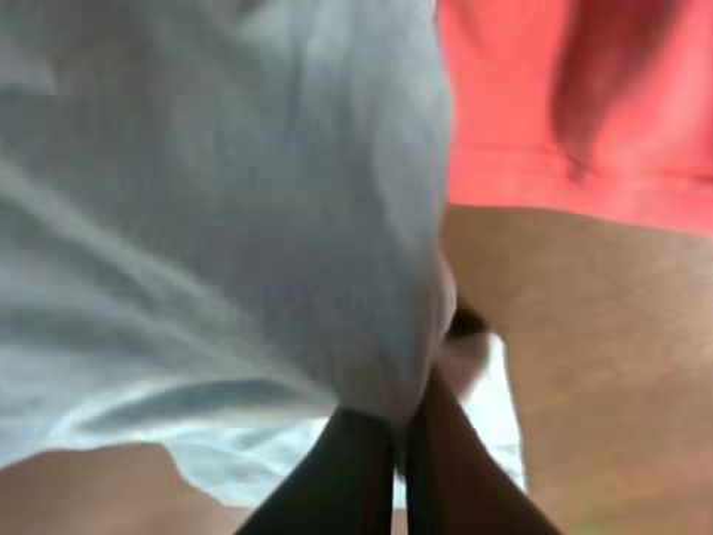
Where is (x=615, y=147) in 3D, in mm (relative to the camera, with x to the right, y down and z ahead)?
(67, -31, 118)

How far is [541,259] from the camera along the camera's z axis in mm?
157

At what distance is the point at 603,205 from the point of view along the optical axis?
0.132 meters

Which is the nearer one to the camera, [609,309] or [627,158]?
[627,158]

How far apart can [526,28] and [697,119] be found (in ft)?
0.151

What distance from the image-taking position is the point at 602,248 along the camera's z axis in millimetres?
150

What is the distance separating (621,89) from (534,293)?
0.251 ft

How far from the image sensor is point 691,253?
0.467 feet

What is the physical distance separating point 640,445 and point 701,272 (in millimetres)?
76

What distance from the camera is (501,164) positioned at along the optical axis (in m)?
0.138

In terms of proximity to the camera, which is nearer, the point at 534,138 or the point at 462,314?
the point at 534,138

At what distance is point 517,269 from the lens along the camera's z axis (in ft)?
0.530

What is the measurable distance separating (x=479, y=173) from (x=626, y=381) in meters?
0.097

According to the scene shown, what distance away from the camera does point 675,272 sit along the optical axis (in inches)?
5.77

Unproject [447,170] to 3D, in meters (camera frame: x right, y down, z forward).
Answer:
(0.028, -0.029, 0.143)

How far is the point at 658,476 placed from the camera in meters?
0.182

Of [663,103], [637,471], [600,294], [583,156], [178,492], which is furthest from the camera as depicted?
[178,492]

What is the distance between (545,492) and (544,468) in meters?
0.014

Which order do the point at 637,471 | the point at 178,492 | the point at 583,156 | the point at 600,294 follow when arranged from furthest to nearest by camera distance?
the point at 178,492 → the point at 637,471 → the point at 600,294 → the point at 583,156

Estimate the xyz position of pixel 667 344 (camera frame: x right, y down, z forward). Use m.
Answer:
(0.108, 0.027, 0.157)

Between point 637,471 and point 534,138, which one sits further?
point 637,471

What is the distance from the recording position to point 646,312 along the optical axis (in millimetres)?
155

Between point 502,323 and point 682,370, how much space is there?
0.213 ft
